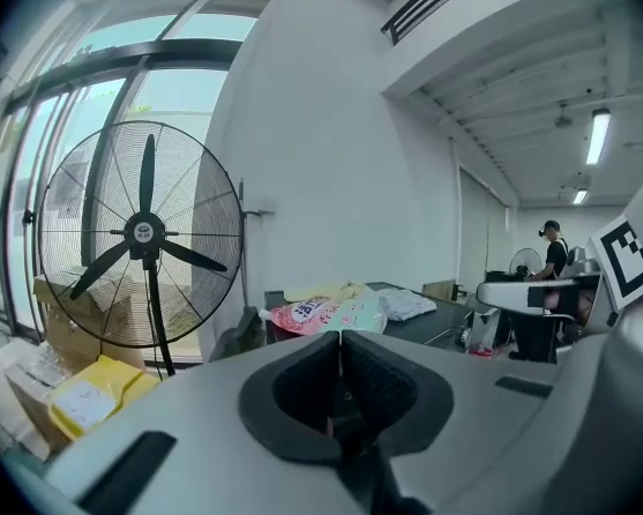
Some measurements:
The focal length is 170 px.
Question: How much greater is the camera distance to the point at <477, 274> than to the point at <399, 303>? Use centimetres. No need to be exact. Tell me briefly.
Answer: 166 centimetres farther.

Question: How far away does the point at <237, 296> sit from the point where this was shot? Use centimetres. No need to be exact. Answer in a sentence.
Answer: I'd say 82 centimetres.

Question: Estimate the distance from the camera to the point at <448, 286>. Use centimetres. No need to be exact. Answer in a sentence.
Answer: It's about 159 centimetres away.

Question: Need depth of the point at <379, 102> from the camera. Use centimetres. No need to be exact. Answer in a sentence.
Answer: The point at <379, 102> sits about 107 centimetres away.

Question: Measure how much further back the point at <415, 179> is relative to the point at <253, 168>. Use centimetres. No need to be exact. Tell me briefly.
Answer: About 46 centimetres further away.

